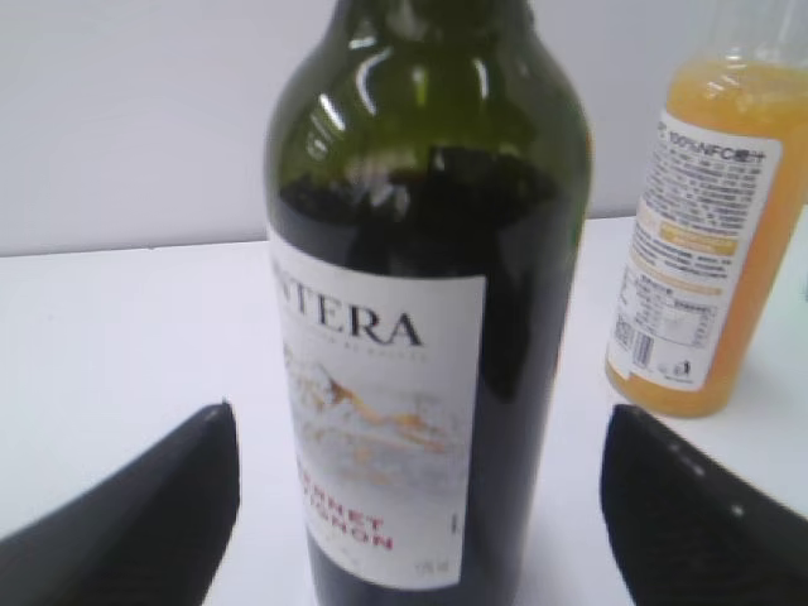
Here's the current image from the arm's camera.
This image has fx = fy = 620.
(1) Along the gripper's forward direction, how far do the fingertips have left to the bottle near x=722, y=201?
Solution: 114 mm
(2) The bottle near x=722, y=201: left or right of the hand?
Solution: right
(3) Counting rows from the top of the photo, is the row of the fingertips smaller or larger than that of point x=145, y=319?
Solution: larger
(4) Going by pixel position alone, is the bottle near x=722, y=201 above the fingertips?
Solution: yes
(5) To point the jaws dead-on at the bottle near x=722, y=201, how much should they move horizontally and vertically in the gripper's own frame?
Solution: right: 107 mm / up: 23 mm
